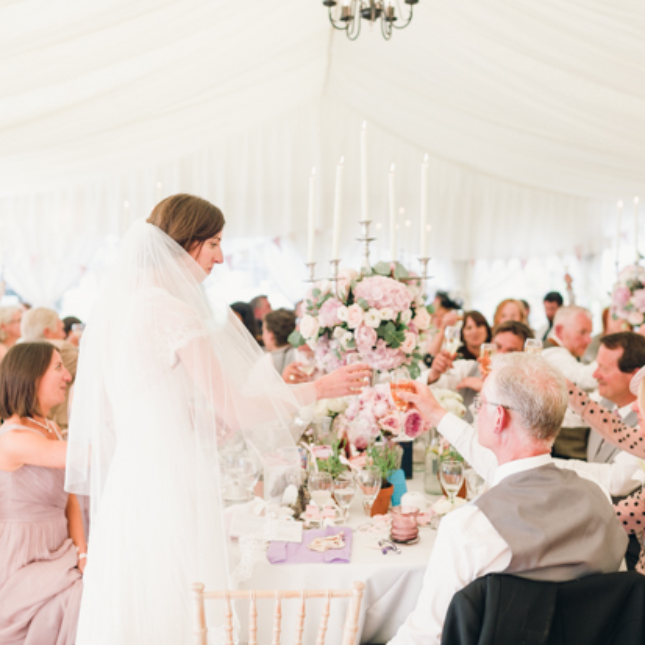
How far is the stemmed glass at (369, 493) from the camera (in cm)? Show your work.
Opposite edges: (360, 468), (370, 515)
Actual size ≈ 15.8 cm
Size in pixels = √((370 - 360)² + (515 - 468)²) = 48 px
Focal length ≈ 720 px
Depth = focal length × actual size / size in pixels = 720 × 15.8 / 48 = 237.0 cm
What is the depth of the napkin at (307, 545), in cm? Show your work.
Opposite edges: (268, 545), (351, 544)
Actual size ≈ 24.7 cm
Size in pixels = √((351 - 268)² + (545 - 544)²) = 83 px
Depth = focal length × actual size / size in pixels = 720 × 24.7 / 83 = 214.3 cm
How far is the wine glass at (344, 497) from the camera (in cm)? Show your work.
Opposite edges: (349, 471), (344, 523)
Actual size ≈ 17.2 cm
Size in pixels = √((349 - 344)² + (523 - 471)²) = 52 px
Depth = focal length × actual size / size in pixels = 720 × 17.2 / 52 = 238.2 cm
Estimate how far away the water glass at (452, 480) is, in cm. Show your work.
Opposite edges: (450, 459), (450, 502)
Actual size ≈ 14.7 cm
Size in pixels = 502 - 459 = 43 px
Depth = focal length × actual size / size in pixels = 720 × 14.7 / 43 = 246.1 cm
